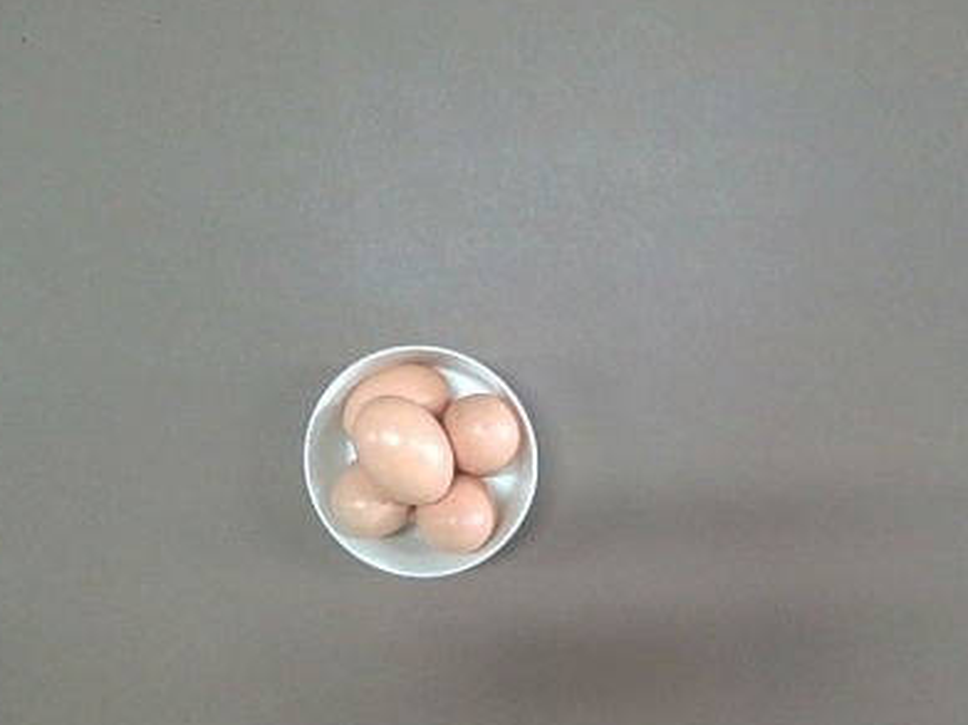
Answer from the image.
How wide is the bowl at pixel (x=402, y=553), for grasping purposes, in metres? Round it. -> 0.12 metres
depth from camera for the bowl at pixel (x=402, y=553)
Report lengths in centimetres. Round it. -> 50 centimetres
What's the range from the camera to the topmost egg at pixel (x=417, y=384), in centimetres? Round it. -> 50 centimetres
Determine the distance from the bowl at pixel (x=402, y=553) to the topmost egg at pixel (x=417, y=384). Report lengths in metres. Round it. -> 0.09 metres
